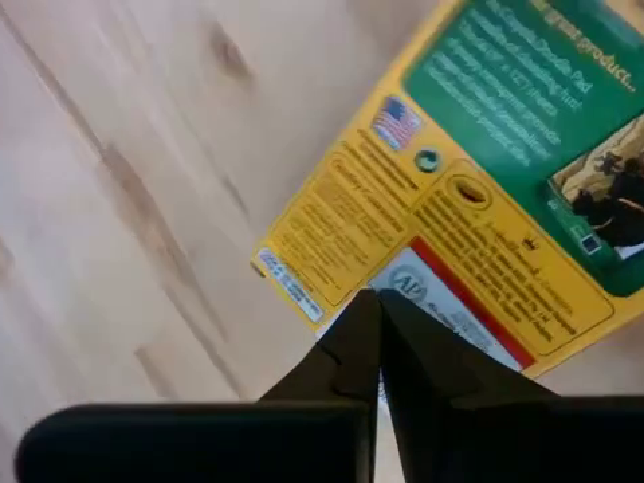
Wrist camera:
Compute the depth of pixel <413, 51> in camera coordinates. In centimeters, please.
approximately 8.7 centimeters
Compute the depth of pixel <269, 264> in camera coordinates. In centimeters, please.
approximately 12.3 centimeters
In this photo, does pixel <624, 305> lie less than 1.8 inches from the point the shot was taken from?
no
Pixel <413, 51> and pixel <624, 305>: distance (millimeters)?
approximately 65 millimeters
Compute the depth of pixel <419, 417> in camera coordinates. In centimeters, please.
approximately 7.0 centimeters
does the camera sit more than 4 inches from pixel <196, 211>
yes
